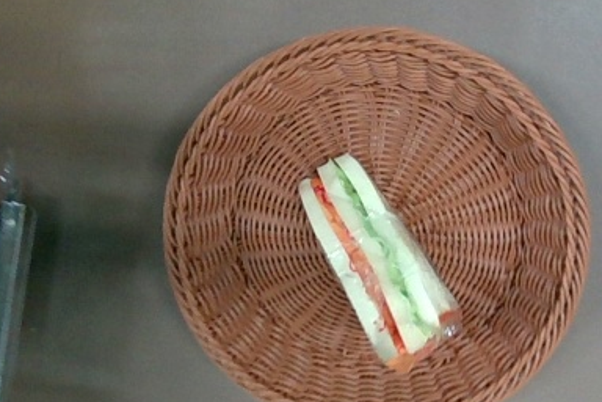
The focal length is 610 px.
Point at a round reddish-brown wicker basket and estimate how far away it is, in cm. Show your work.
Position in the image: (229, 142)
Edge pixels: (165, 246), (588, 218)
Apparent size = √((588 − 165)² + (246 − 218)²) = 424 px
Physical size ≈ 29.1 cm
Distance from the camera = focal length × physical size / apparent size = 610 × 29.1 / 424 = 41.9 cm
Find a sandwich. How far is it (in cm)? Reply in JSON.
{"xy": [378, 261], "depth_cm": 38.3}
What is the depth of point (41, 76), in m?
0.455
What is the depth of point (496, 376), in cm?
44.6
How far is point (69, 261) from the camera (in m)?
0.494
